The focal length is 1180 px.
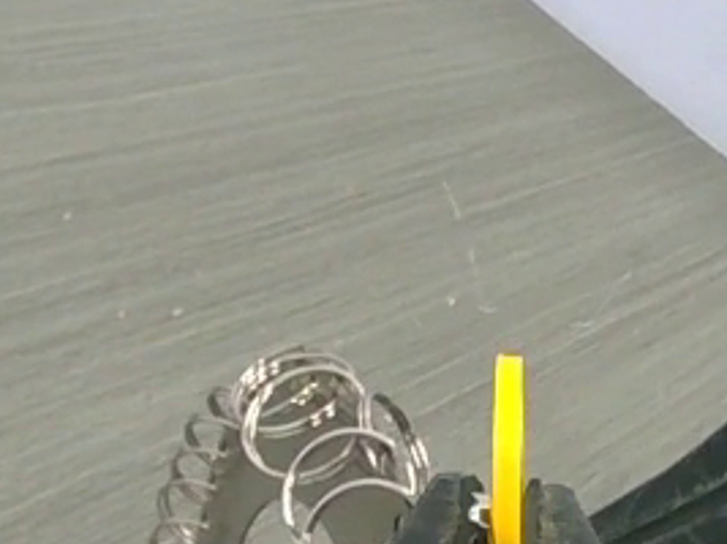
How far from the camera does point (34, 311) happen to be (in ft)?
1.467

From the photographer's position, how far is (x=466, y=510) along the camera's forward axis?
0.422 feet

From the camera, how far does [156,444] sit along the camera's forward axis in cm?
41.5

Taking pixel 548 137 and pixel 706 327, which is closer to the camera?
pixel 706 327

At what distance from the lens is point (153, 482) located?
40.2cm

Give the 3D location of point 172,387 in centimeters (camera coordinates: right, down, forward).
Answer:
(-6.8, 4.3, 43.9)

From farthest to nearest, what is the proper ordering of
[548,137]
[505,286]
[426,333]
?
[548,137] > [505,286] > [426,333]

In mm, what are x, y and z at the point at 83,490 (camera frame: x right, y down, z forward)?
(-90, 72, 390)

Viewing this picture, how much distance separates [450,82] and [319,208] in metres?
0.173

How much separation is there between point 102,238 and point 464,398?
0.523 ft

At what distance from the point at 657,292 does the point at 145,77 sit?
273mm

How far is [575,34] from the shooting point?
0.834 meters

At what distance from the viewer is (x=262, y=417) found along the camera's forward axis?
220 millimetres

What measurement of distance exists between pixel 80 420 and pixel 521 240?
25.6 centimetres

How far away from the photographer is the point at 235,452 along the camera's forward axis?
21.8 centimetres

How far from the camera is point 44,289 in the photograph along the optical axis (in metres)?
0.458
